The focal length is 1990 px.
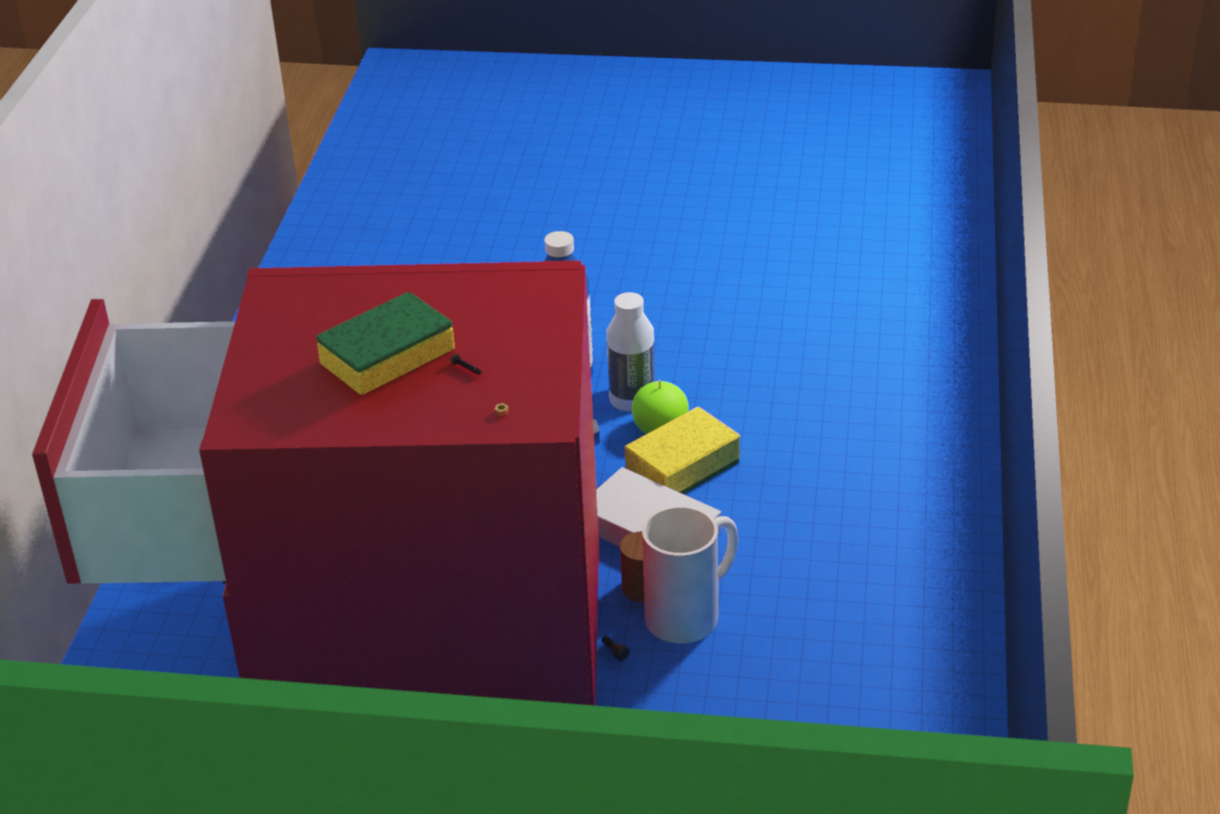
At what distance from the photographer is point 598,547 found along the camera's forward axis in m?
1.949

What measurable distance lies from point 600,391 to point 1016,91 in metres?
0.557

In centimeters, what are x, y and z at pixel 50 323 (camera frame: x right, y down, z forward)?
(-60.5, -9.0, 215.3)

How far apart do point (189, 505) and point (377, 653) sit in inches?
8.29

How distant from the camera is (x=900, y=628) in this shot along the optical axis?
1.873 metres

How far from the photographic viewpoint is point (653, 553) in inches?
71.36

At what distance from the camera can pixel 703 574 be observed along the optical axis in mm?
1823

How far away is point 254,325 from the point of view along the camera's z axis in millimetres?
1720

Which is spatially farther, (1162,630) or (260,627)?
(1162,630)

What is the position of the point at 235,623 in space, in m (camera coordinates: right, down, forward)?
(-0.320, 0.185, 1.701)

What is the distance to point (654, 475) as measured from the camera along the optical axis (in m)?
2.019

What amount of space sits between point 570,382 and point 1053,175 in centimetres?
250.2

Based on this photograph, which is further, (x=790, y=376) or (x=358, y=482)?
(x=790, y=376)

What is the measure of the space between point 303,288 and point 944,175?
1041 mm

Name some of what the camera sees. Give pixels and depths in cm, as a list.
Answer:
- bottle (629, 351): 210.3 cm
- mug (683, 571): 181.2 cm

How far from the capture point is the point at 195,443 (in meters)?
1.847

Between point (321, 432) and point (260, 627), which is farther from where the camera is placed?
point (260, 627)

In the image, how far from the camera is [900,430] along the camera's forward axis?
2110mm
